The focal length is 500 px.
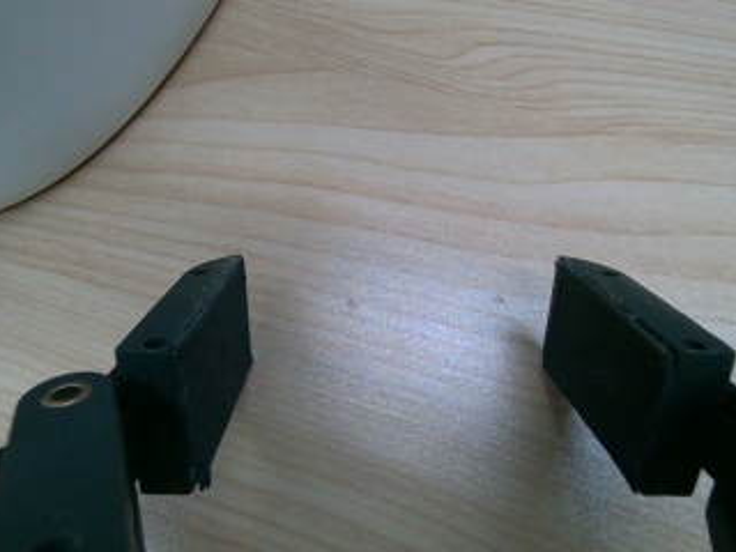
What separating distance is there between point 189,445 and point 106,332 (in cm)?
5.6

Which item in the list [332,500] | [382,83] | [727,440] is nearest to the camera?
[727,440]

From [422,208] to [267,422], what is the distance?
6.4 centimetres

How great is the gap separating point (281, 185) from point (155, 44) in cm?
5.5

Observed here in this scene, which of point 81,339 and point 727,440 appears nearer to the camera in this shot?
point 727,440

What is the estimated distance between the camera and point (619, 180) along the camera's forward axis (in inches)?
5.28

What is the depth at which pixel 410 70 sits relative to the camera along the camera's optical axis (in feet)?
0.499

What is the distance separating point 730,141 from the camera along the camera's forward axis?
14.2 cm

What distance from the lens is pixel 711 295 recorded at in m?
0.119

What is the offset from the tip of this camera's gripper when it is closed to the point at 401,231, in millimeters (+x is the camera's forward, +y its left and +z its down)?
(12, -2, -18)

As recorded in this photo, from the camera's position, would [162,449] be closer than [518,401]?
Yes

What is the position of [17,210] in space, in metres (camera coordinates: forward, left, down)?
(0.125, 0.090, -0.017)

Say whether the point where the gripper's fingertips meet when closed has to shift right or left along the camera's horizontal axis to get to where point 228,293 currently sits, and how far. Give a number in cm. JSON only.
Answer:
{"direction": "left", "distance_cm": 3.0}

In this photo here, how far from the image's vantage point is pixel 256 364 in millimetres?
108

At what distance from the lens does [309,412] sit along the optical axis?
0.103m

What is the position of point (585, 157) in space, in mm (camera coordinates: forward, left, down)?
(138, -59, -32)

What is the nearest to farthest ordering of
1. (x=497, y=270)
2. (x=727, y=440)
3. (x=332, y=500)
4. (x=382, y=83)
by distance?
(x=727, y=440) → (x=332, y=500) → (x=497, y=270) → (x=382, y=83)

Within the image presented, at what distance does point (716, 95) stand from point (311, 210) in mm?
127

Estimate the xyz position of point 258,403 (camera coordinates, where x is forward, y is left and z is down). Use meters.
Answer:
(0.104, 0.023, 0.027)

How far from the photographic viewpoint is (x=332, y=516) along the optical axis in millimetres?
94

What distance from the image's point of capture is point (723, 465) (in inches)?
2.50

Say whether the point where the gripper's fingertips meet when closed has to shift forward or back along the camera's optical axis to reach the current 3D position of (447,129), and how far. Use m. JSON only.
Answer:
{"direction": "forward", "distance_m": 0.029}

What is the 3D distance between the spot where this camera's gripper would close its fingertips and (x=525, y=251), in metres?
0.036

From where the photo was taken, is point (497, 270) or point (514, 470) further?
point (497, 270)

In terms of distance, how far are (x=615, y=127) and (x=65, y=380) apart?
147mm

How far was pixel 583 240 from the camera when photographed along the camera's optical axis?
0.125 meters
